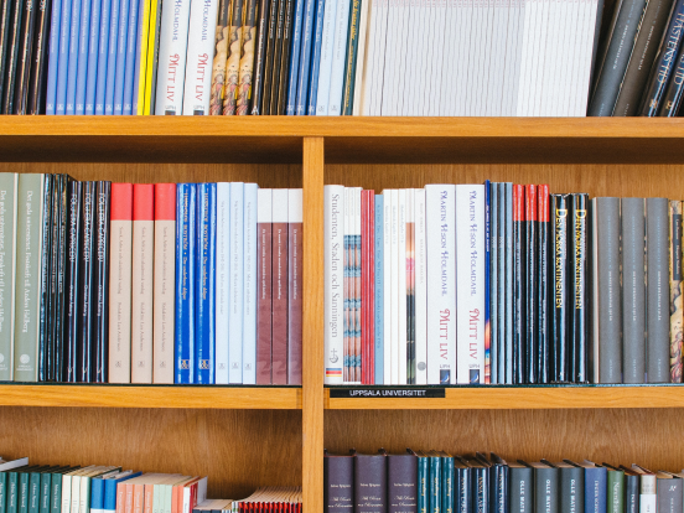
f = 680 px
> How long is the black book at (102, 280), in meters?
0.244 m
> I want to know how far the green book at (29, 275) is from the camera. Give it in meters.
0.820 m
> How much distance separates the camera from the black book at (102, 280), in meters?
0.828 m
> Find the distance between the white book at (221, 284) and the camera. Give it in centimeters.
82.0 cm
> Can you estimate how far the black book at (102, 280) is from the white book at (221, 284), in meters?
0.146 m
